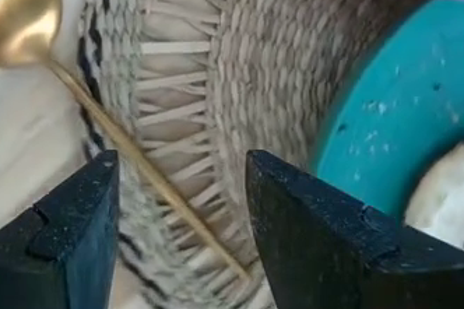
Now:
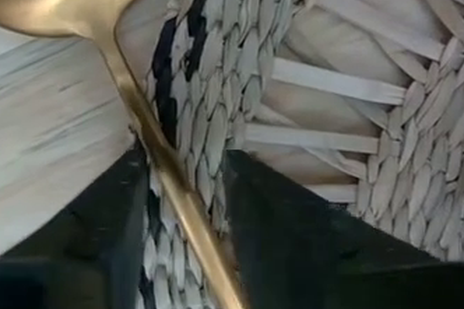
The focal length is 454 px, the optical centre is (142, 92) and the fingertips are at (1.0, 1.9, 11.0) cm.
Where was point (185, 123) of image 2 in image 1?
[104, 90]
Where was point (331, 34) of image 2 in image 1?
[165, 23]
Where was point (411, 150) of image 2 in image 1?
[223, 72]
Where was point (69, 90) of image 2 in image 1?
[35, 92]
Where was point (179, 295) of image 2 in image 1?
[130, 195]
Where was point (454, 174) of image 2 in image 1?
[248, 78]
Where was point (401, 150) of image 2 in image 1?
[219, 73]
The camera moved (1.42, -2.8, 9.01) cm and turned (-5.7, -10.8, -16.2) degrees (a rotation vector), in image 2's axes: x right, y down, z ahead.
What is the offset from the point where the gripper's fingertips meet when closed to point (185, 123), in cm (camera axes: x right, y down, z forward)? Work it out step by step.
Match in image 1: (104, 90)
Lens distortion: small
With the camera's turn undone = (104, 90) rotated by (5.7, 10.8, 16.2) degrees = (197, 47)
Parallax in y = 47 − 123 = -76 px
Pixels from centre = 47 − 92 = -45 px
Depth = (focal length × move down − pixels from centre × move ahead) / parallax = (454 × (-2.8) − (-45) × 9.01) / (-76) = (-1271.2 − (-405.45)) / (-76) = -865.75 / (-76) = 11.4 cm
Right of the camera = (x − centre x) × depth / focal length = (185 − 142) × 11.4 / 454 = 1.1 cm
Down from the camera = (y − centre y) × depth / focal length = (123 − 92) × 11.4 / 454 = 0.8 cm
Offset = (right, down, depth) − fingertips = (1.1, 0.8, 11.4) − (1.0, 1.9, 11.0) = (0.1, -1.1, 0.4) cm
Would the fingertips close on that exact spot? maybe
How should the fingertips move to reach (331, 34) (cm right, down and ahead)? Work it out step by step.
Match in image 1: (165, 23)
Lens distortion: small
With the camera's turn undone = (165, 23) rotated by (5.7, 10.8, 16.2) degrees = (279, -4)
Parallax in x = 279 − 331 = -52 px
Pixels from centre = 279 − 142 = 137 px
Depth = (focal length × move right − pixels from centre × move ahead) / parallax = (454 × 1.42 − 137 × 9.01) / (-52) = (644.68 − 1234.37) / (-52) = -589.69 / (-52) = 11.3 cm
Right of the camera = (x − centre x) × depth / focal length = (331 − 142) × 11.3 / 454 = 4.7 cm
Down from the camera = (y − centre y) × depth / focal length = (34 − 92) × 11.3 / 454 = -1.4 cm
Offset = (right, down, depth) − fingertips = (4.7, -1.4, 11.3) − (1.0, 1.9, 11.0) = (3.7, -3.3, 0.3) cm
Would the fingertips close on that exact spot? no
